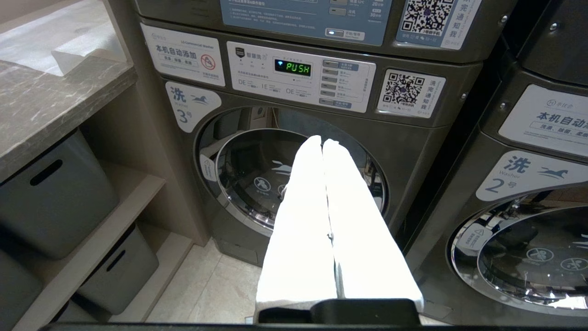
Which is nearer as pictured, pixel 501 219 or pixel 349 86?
pixel 349 86

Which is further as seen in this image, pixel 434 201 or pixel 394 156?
pixel 434 201

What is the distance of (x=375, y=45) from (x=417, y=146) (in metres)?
0.239

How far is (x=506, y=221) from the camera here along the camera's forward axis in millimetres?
684

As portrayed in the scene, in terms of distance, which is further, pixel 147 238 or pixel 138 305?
pixel 147 238

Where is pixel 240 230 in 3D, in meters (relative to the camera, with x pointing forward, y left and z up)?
(1.072, 0.184, -0.217)

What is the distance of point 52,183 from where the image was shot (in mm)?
701

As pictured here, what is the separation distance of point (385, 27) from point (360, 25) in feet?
0.125

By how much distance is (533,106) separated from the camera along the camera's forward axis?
1.608 feet

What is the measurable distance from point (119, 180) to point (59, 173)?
0.938 ft

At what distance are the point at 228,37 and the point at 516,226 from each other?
2.458 ft

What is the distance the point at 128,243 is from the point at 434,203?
952mm

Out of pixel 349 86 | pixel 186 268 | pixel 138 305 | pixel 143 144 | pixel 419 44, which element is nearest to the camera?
pixel 419 44

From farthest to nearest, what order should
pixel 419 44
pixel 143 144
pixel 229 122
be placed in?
1. pixel 143 144
2. pixel 229 122
3. pixel 419 44

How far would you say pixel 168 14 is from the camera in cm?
55.3

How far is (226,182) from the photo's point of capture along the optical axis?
35.69 inches

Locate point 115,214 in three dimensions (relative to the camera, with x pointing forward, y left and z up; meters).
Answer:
(0.924, 0.541, -0.140)

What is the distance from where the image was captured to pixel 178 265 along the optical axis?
1.244 metres

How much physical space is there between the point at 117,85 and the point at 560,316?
4.361ft

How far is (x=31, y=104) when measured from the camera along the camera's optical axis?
59.0cm

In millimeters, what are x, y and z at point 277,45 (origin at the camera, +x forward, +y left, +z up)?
(531, 26, 218)

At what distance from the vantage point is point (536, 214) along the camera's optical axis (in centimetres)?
64.5

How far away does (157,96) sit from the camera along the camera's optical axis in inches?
29.29
